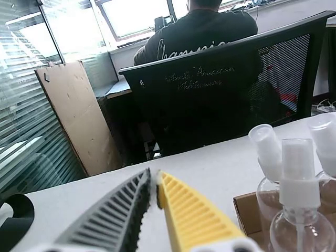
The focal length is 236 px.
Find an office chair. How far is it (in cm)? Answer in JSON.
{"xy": [220, 84], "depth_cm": 56.3}
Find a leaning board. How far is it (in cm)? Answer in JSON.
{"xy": [74, 116], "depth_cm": 109.8}
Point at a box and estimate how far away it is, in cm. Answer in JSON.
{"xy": [251, 209], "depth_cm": 25.8}
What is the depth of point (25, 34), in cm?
103.7
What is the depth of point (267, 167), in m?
0.18
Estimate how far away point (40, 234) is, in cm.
39.3
